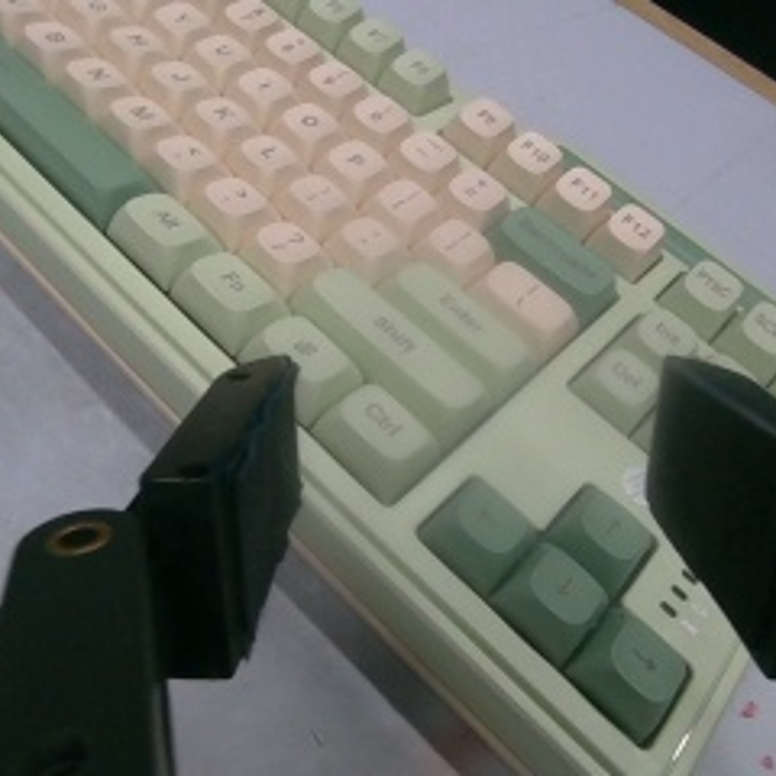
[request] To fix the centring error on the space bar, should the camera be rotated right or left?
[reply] Left
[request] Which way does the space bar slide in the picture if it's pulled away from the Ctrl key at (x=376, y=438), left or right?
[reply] Left
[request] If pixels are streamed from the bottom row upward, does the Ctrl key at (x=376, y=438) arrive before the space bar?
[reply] Yes
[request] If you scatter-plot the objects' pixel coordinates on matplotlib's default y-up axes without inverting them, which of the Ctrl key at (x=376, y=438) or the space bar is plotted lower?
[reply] The space bar
